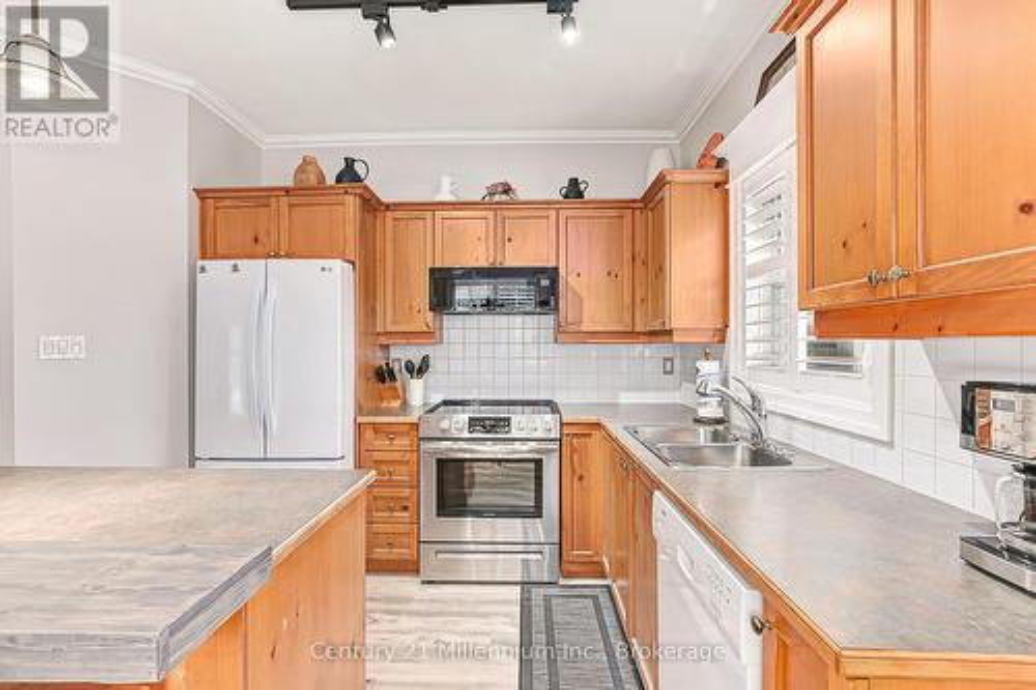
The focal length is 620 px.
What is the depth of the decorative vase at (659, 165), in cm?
376.4
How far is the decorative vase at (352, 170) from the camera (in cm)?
369.7
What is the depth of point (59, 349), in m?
3.18
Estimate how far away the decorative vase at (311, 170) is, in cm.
365.6
